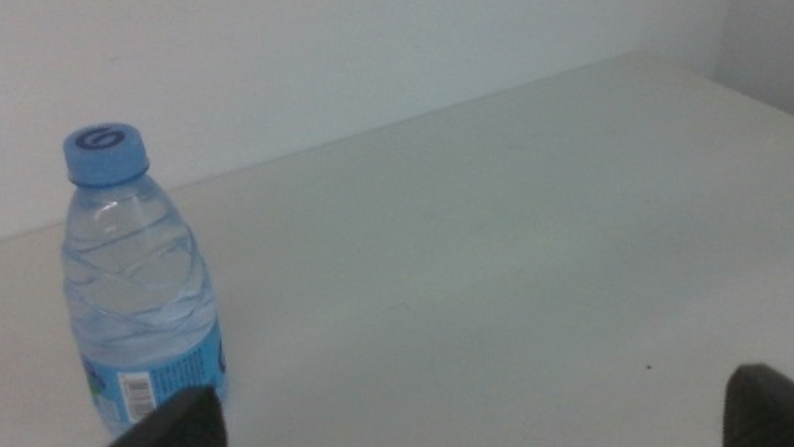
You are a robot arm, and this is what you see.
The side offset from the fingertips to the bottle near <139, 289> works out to 143 millimetres to the left.
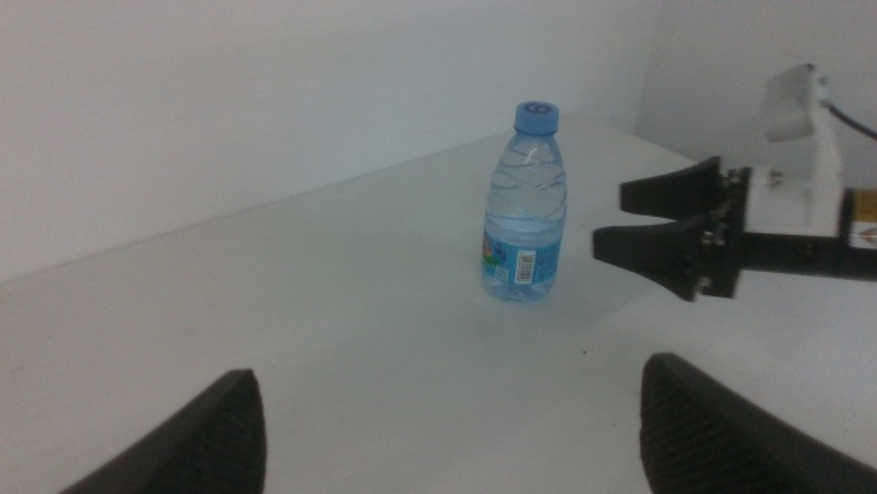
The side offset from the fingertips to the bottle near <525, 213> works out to 64 millimetres to the right.
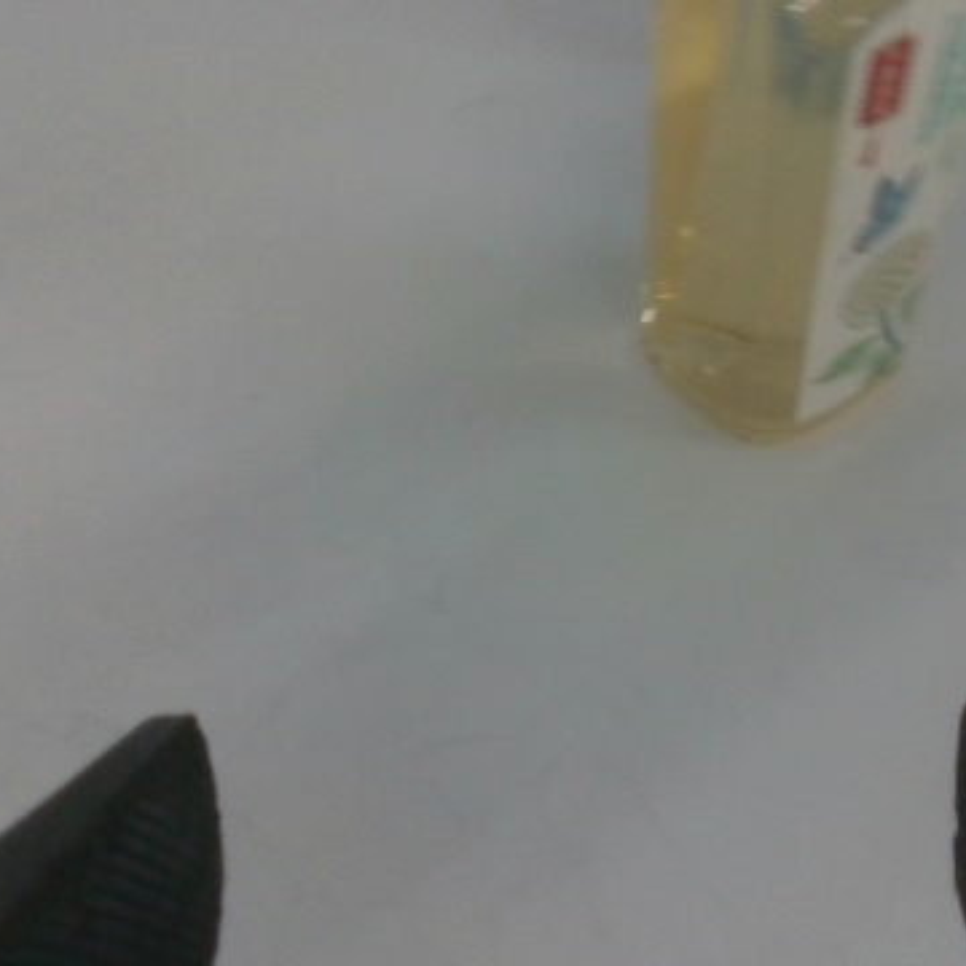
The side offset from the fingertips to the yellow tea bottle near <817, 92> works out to 47 millimetres to the right.
